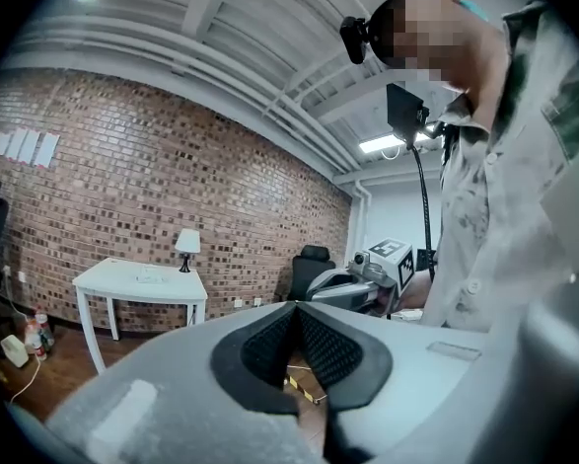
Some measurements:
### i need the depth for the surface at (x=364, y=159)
2469 millimetres, roughly.

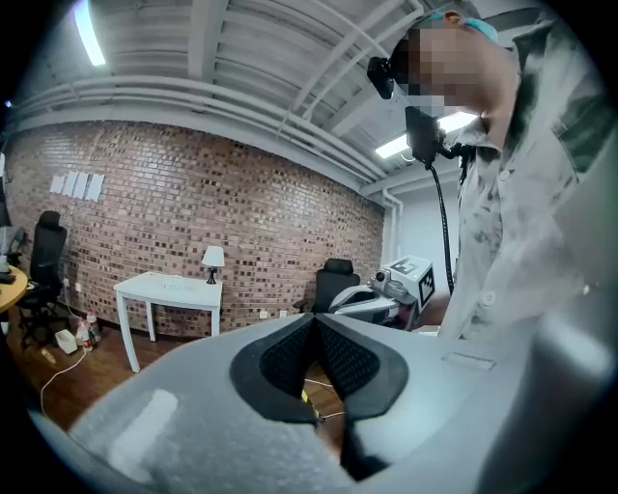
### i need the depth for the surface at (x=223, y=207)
1340 millimetres, roughly.

